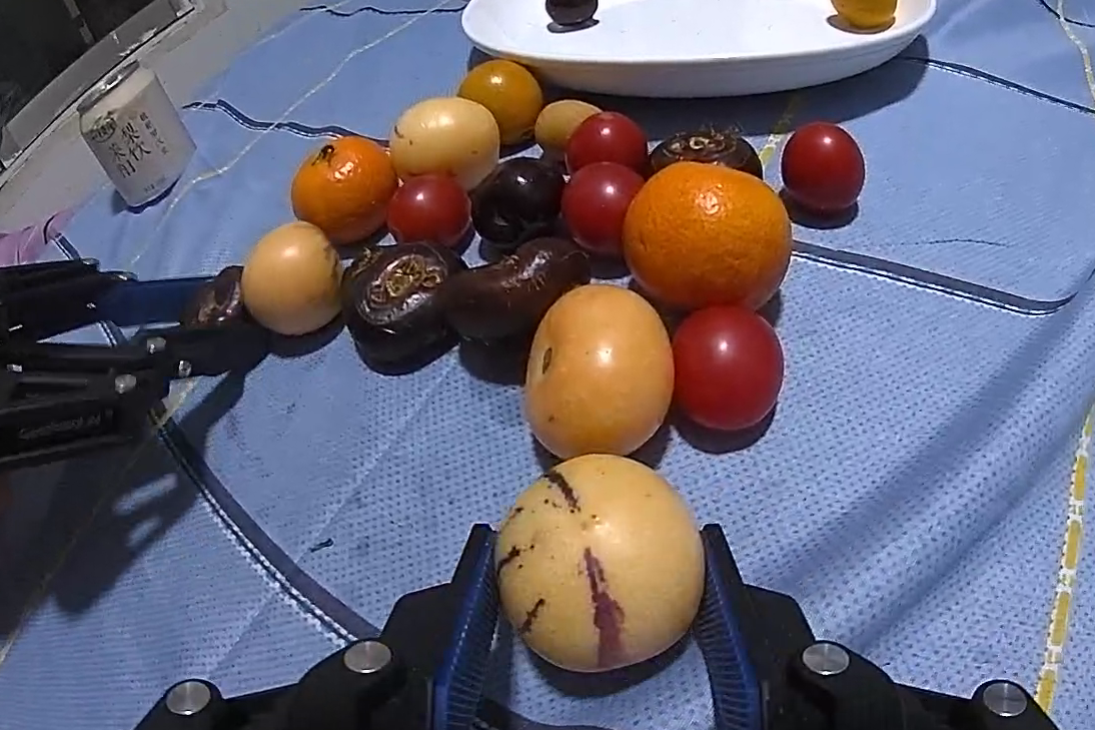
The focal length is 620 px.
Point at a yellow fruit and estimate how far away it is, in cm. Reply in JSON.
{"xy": [598, 551], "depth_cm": 9.7}
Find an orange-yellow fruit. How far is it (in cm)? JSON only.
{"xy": [704, 229], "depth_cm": 14.7}
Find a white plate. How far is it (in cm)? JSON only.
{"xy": [704, 8], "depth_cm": 30.5}
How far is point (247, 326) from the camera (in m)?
0.197
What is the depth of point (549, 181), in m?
0.190
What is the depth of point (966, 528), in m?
0.116
